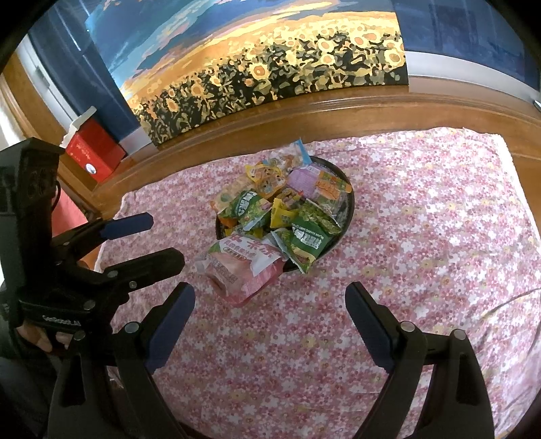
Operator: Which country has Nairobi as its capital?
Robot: Kenya
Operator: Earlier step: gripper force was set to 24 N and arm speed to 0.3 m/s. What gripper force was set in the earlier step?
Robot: The gripper force was set to 24 N.
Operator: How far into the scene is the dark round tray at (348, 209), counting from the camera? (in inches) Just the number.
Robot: 8.5
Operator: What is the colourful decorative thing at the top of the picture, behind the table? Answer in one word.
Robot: Painting
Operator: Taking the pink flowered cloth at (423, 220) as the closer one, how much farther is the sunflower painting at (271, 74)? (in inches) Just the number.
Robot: 2.5
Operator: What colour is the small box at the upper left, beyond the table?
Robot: The small box at the upper left is red.
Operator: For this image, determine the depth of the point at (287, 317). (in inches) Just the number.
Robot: 7.4
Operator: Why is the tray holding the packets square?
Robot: The tray holding the packets isn't square; it is round.
